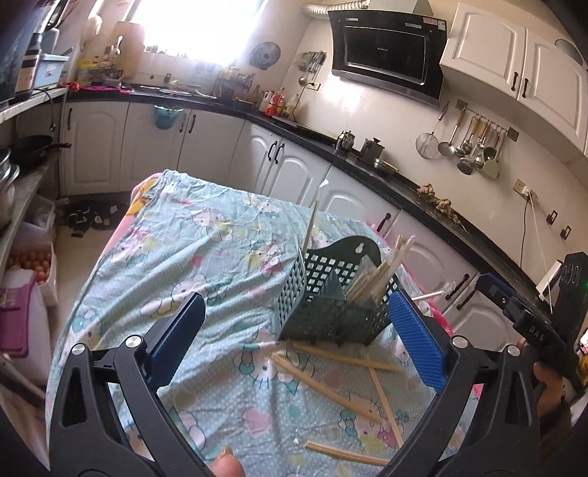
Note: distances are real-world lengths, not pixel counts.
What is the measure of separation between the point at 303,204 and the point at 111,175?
1202mm

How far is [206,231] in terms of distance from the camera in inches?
17.47

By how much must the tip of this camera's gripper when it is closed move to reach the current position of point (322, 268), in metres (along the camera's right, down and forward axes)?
(0.043, 0.015, 0.199)

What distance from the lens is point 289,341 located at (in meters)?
0.305

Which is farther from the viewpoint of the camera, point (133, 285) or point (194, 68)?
point (194, 68)

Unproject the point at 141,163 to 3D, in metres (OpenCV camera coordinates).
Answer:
(-0.952, -0.440, 1.139)

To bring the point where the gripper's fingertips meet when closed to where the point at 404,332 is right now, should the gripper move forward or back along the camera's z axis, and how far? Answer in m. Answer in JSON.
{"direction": "back", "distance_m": 0.039}

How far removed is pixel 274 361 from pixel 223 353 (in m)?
0.071

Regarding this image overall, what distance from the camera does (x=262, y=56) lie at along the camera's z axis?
1591 millimetres

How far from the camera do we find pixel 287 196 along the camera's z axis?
1243 mm

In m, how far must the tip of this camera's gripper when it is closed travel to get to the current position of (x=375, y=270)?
0.134

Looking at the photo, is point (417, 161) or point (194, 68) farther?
point (194, 68)

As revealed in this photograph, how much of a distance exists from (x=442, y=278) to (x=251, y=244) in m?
0.694

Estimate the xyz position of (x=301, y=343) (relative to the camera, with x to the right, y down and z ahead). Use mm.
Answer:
(11, 163, 311)

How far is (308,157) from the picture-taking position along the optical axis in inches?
43.51

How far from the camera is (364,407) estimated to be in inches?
9.49

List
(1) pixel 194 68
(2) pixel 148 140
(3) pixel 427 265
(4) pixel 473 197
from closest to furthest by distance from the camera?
(3) pixel 427 265 < (4) pixel 473 197 < (2) pixel 148 140 < (1) pixel 194 68

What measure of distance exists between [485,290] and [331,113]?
1.759 metres

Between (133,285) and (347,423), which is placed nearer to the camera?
(347,423)

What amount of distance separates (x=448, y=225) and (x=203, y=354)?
95.2 centimetres

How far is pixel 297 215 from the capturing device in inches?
26.31

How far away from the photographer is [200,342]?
251 millimetres

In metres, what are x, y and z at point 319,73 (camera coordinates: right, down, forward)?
(0.223, -1.413, 1.618)

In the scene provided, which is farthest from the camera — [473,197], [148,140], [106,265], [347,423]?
[148,140]

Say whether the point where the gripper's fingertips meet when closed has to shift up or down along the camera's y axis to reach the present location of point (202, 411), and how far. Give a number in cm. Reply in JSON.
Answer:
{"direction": "down", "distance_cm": 15.9}

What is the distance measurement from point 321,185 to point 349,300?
86.1 centimetres

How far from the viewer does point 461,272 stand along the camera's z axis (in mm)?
644
